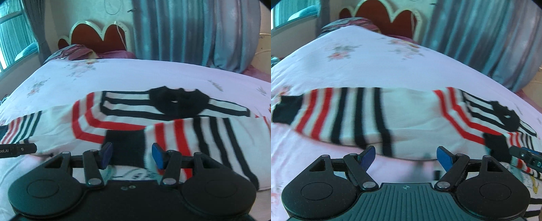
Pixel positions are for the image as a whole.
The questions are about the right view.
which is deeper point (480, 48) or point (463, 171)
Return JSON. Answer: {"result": "point (480, 48)"}
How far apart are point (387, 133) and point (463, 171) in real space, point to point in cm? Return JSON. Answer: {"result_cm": 13.4}
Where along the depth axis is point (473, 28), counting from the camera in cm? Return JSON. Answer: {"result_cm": 98.6}
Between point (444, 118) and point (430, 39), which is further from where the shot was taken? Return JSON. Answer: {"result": "point (430, 39)"}
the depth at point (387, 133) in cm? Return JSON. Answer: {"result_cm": 18.9}
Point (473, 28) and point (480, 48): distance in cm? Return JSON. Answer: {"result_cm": 24.9}
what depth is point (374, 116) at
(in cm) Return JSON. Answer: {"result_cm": 21.9}
